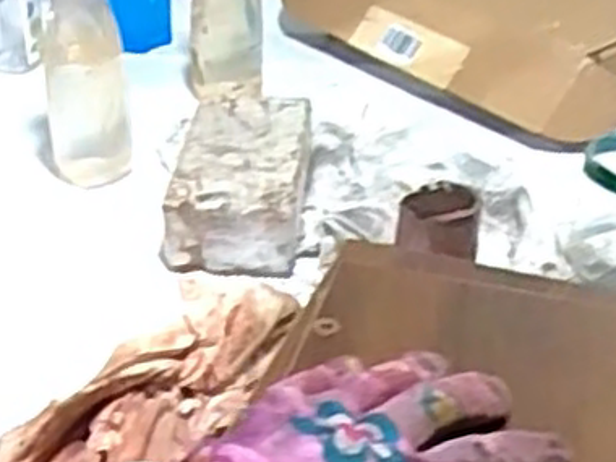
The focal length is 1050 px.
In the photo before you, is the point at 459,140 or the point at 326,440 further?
the point at 459,140

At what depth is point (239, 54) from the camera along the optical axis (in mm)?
1124

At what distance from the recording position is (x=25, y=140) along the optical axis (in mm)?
1095

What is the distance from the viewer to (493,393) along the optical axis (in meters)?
0.454

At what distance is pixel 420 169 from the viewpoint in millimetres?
969

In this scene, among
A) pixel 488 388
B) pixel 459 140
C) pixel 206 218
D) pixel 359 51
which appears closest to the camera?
pixel 488 388

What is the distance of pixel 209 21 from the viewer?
3.608ft

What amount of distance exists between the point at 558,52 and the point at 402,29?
193mm

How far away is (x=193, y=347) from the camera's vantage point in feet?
2.188

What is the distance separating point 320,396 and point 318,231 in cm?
46.0

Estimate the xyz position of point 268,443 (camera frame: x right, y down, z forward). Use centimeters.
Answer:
(-1.5, 7.9, 39.4)

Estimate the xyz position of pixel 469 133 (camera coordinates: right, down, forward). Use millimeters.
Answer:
(153, -94, 1038)

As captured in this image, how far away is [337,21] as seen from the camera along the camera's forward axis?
1.277m

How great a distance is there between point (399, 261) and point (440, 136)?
463 millimetres

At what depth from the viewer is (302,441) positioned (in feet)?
1.282

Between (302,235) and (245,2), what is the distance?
1.093ft

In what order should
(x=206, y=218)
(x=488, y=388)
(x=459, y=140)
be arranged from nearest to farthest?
(x=488, y=388), (x=206, y=218), (x=459, y=140)

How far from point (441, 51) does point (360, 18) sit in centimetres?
17.8

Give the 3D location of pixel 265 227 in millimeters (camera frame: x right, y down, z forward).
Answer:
(-34, -3, 822)

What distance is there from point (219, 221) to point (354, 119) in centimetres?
28.6

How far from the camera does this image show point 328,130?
1049mm

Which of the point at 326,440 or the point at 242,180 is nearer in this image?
the point at 326,440
